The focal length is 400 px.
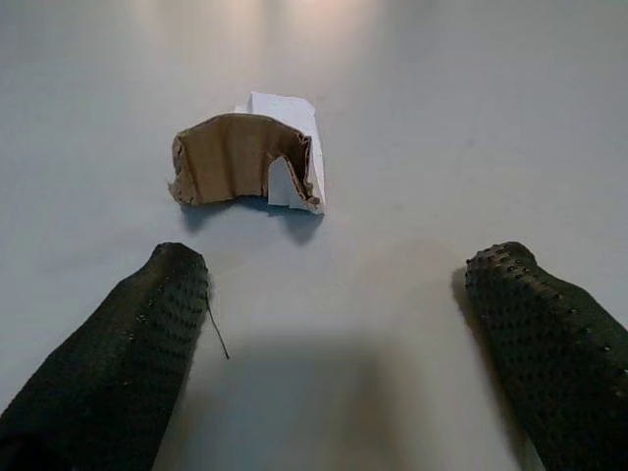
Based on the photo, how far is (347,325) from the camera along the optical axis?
98 millimetres

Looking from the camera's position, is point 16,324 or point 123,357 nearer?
point 123,357

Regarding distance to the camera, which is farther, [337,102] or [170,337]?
[337,102]

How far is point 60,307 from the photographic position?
0.327ft

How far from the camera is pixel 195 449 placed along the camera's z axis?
0.08 meters

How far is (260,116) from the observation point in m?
0.10

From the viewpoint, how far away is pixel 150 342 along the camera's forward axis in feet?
0.22

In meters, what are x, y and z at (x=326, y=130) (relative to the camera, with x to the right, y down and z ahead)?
(0.004, -0.039, 0.152)

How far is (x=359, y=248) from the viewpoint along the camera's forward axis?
114 millimetres

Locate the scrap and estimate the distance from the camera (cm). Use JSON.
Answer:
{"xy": [247, 163], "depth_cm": 10.7}

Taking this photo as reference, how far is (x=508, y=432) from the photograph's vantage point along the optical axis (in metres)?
0.08

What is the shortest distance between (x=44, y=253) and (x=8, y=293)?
0.045 feet

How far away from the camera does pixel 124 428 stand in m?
0.06

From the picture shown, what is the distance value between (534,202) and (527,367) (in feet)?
0.23

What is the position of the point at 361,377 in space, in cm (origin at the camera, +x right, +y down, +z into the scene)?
(1.1, 3.3, 9.0)

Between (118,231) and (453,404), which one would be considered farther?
(118,231)

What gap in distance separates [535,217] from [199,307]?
10.2 centimetres

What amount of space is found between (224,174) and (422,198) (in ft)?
0.20
